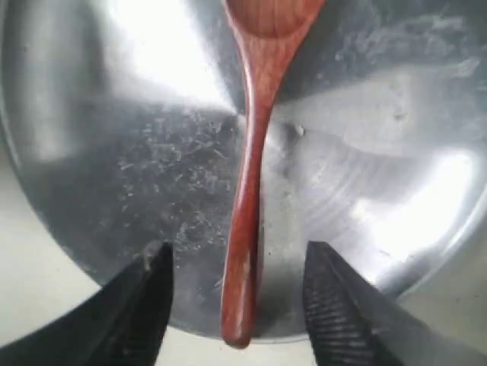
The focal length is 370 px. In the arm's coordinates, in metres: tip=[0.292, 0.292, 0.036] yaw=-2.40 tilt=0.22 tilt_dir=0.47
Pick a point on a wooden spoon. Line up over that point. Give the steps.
Wooden spoon: at (269, 28)
Spot straight below the gripper: (248, 247)
Error right in the image ≈ 0.003 m
Error up in the image ≈ 0.073 m
Image right, in the arm's axes = (cos(yaw), sin(yaw)) = (cos(-2.40), sin(-2.40)) = (-0.737, -0.675)
Image up, in the arm's axes = (-sin(yaw), cos(yaw)) = (0.675, -0.737)
Move = error right × image right + error up × image up = 0.003 × (-0.737, -0.675) + 0.073 × (0.675, -0.737) = (0.047, -0.056) m
Target = tip + move = (0.292, 0.292) + (0.047, -0.056) = (0.339, 0.236) m
Length of the move = √(0.047² + (-0.056)²) = 0.073 m
Lined up before moving (within 0.02 m)? 0.073 ≥ 0.02, so no
